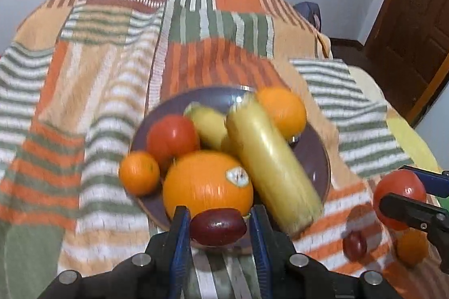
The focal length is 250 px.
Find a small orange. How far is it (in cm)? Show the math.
Location: (139, 172)
Edge pixels: (129, 153), (149, 193)
Apparent size = √((149 − 129)² + (193 − 153)²) = 45 px
Real size ≈ 3.5 cm
Depth = focal length × real size / apparent size = 250 × 3.5 / 45 = 19.4 cm
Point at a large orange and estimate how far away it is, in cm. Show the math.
Location: (206, 180)
Edge pixels: (163, 185), (249, 181)
Apparent size = √((249 − 163)² + (185 − 181)²) = 86 px
Real size ≈ 6.1 cm
Depth = focal length × real size / apparent size = 250 × 6.1 / 86 = 17.7 cm
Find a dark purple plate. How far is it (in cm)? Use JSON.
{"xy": [309, 151], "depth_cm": 24.7}
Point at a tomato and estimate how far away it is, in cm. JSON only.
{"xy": [401, 182], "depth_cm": 14.7}
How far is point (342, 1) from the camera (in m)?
1.482
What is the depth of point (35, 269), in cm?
13.7
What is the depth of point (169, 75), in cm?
30.8
